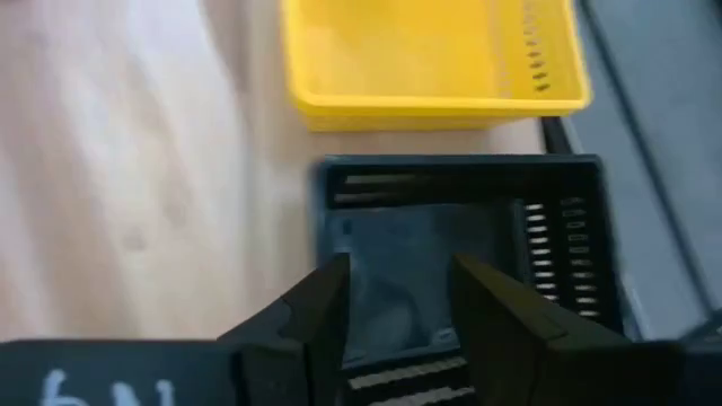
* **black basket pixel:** [564, 226]
